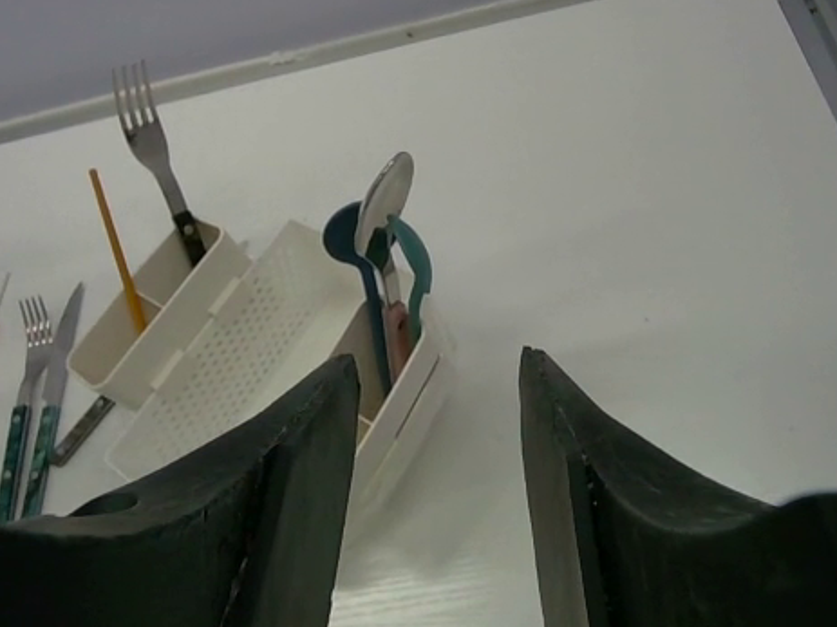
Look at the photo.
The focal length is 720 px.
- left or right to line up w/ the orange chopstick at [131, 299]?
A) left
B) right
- A
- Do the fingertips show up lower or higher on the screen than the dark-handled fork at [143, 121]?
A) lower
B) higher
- A
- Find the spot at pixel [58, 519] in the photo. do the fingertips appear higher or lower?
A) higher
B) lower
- A
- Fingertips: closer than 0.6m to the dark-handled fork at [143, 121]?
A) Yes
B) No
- A
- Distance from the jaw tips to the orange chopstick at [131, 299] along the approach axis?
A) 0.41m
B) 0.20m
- B
